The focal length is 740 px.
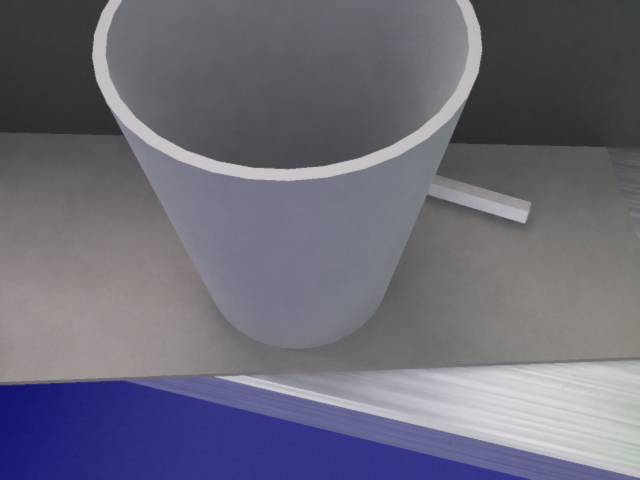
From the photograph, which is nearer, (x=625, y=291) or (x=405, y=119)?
(x=405, y=119)

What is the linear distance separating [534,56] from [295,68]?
0.281 ft

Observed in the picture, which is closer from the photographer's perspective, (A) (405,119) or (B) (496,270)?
(A) (405,119)

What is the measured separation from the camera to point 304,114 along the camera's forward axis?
0.806 ft

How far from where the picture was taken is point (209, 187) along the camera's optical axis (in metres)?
0.157

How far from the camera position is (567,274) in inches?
10.18

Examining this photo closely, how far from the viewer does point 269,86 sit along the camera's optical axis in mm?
236

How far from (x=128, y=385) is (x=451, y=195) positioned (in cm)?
98.5

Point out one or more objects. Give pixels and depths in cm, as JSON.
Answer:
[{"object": "cup", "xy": [290, 113], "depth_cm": 24.5}]

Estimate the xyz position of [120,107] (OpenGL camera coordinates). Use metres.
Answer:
(-0.043, 0.029, -0.160)

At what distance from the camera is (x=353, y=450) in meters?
1.100

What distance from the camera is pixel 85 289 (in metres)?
0.255

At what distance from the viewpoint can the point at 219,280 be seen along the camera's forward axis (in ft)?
0.686

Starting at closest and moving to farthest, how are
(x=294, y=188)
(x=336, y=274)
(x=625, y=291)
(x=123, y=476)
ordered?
(x=294, y=188) → (x=336, y=274) → (x=625, y=291) → (x=123, y=476)

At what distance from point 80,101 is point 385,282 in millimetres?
140

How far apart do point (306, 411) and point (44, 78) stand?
154 mm

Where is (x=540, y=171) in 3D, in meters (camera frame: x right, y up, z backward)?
(0.085, 0.026, -0.285)

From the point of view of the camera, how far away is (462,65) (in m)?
0.175
